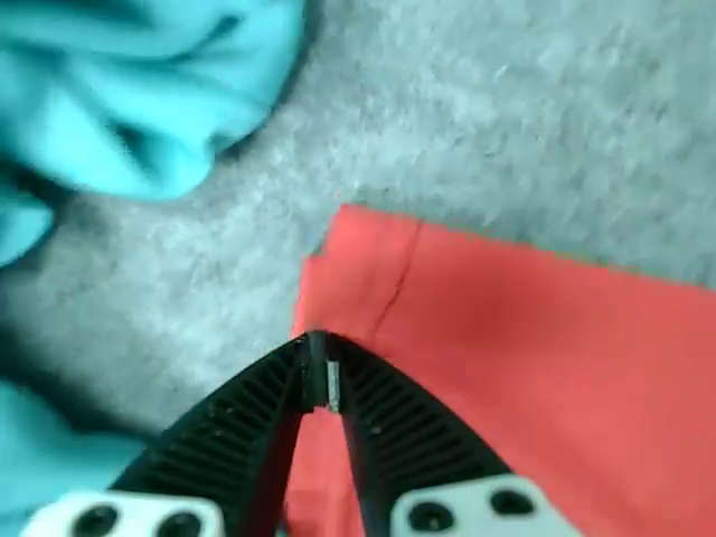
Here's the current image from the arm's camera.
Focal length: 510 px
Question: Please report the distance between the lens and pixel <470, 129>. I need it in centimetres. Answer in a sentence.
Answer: Looking through the camera, pixel <470, 129> is about 11.6cm away.

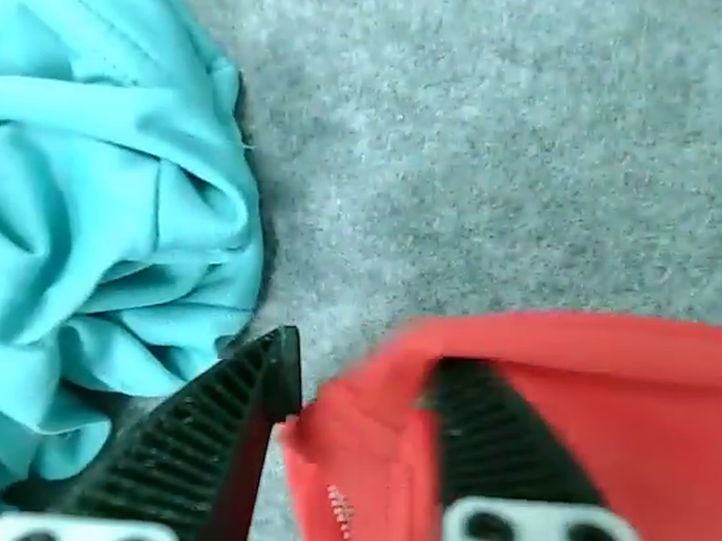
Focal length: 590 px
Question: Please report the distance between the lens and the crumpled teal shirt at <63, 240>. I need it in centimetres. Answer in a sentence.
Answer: Looking through the camera, the crumpled teal shirt at <63, 240> is about 13.6cm away.

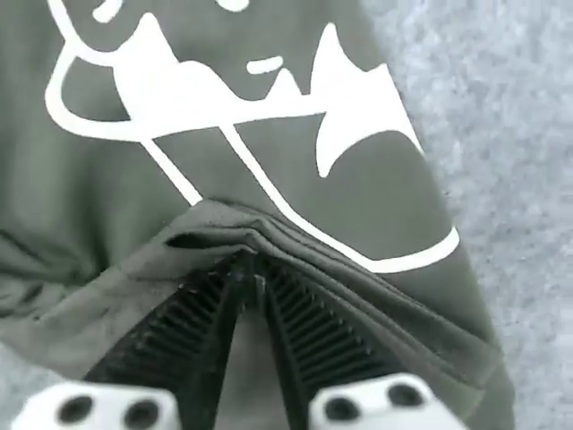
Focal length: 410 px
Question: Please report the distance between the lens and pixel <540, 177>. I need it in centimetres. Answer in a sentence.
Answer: Looking through the camera, pixel <540, 177> is about 11.8cm away.

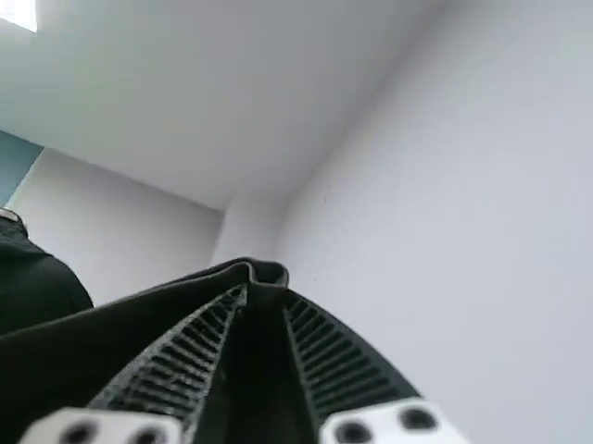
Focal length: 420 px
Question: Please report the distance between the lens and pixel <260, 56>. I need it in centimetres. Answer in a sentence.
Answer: Looking through the camera, pixel <260, 56> is about 89.9cm away.

